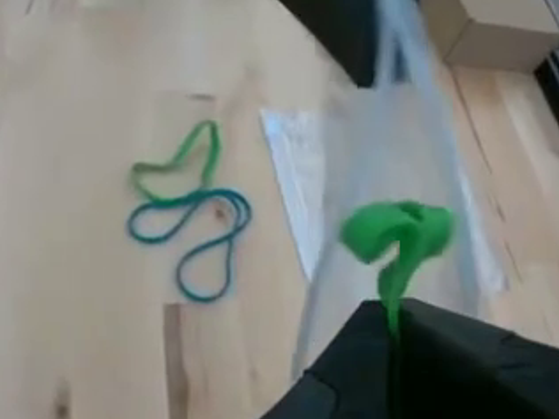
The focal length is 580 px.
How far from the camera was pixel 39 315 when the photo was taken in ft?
1.015

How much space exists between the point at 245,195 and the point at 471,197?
0.179m

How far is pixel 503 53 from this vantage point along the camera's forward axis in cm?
50.8

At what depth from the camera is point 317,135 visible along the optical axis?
16.71 inches

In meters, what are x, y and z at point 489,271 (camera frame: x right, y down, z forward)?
(0.152, 0.045, 0.401)

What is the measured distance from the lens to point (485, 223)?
0.423 meters

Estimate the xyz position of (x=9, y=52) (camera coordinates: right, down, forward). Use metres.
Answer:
(-0.175, -0.103, 0.392)

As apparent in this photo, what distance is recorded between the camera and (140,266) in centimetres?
33.7

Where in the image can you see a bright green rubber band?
(393, 237)

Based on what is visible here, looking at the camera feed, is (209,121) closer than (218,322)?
No

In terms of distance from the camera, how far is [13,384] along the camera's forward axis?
11.37 inches

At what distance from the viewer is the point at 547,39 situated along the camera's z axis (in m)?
0.501

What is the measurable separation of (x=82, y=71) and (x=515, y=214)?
0.334 metres

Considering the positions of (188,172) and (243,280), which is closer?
(243,280)

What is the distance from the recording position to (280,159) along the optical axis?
0.404 m

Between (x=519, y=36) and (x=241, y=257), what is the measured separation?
0.327 m

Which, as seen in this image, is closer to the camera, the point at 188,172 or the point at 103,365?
the point at 103,365

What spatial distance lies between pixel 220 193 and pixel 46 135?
0.111 m
